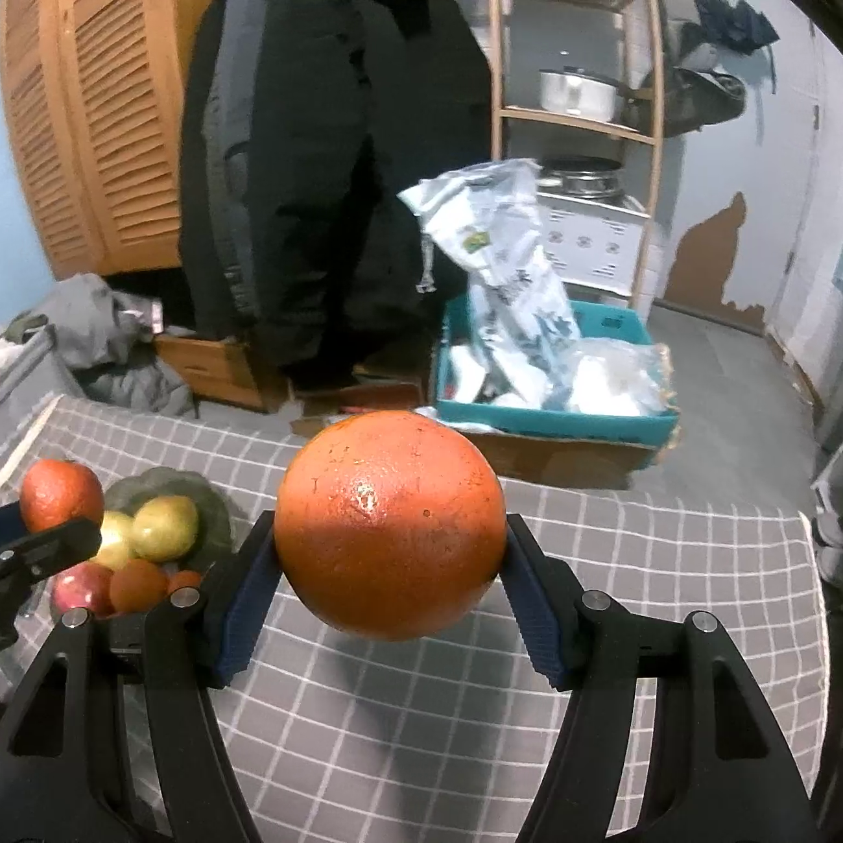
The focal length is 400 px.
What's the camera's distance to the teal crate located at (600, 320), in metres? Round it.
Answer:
Estimated at 0.63 m.
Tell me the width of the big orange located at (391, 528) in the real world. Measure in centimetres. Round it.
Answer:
It's about 6 cm across.
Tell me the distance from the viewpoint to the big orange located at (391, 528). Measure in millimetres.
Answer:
The depth is 87 mm.
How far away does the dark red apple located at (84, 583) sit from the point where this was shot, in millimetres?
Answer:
Approximately 274 mm.
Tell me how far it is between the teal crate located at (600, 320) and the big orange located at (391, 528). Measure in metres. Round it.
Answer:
They're about 0.69 m apart.
